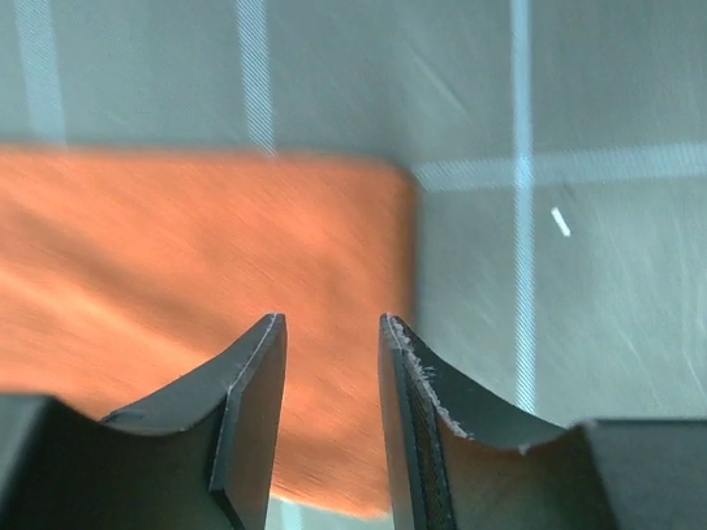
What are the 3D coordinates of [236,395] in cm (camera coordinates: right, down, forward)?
(-2.0, 2.2, 8.5)

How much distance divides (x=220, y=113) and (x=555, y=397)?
0.177 meters

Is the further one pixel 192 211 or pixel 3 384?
pixel 3 384

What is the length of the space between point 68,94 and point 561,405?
0.823 ft

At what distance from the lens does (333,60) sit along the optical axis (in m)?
0.198

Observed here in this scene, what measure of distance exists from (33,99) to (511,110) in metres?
0.213

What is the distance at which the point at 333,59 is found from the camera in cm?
19.8

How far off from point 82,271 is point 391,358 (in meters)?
0.164

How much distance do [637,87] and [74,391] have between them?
0.266 meters

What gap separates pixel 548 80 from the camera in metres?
0.182

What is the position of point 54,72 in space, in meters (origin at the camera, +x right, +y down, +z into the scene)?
(-0.137, -0.088, 0.228)

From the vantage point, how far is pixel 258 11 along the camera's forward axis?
20.2 cm

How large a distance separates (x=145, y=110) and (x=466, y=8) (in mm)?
139

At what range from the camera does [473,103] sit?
7.45 inches

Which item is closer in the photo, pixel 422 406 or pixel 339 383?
pixel 422 406

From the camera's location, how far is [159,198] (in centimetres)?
21.1

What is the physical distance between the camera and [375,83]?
196mm

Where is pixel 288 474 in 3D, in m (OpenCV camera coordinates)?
(-0.028, 0.089, 0.215)

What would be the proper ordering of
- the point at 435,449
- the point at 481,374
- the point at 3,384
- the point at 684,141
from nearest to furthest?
the point at 435,449 < the point at 684,141 < the point at 481,374 < the point at 3,384

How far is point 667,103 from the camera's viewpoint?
0.575 feet

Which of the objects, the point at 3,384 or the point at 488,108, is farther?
the point at 3,384

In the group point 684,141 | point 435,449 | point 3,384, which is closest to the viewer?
point 435,449

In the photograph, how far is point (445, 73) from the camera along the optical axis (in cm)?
19.0
